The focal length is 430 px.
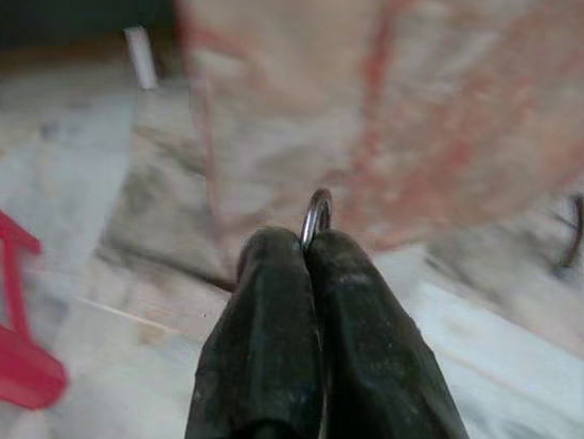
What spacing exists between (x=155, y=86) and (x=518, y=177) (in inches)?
35.00

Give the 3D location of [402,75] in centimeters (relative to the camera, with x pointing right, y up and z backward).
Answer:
(8.5, 11.2, -34.0)

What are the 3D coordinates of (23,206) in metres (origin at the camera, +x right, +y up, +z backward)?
(-0.564, 0.028, -0.870)

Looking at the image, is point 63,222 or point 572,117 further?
point 63,222

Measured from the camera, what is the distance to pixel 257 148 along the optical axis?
345 mm

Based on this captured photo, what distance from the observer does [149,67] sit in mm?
1042

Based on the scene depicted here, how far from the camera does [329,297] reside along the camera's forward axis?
69mm

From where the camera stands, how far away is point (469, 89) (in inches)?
15.09

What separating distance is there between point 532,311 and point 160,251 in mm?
728

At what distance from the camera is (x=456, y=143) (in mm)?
442

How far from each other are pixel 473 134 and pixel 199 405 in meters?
0.443

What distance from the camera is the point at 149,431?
657 mm

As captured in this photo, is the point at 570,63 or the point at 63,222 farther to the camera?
the point at 63,222

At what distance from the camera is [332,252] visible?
0.080 meters

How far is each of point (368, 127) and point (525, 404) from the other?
24.64 inches

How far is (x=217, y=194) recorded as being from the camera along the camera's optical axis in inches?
14.62

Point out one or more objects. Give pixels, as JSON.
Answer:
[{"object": "small metal ring", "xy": [315, 212]}]

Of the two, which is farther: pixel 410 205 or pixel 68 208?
pixel 68 208
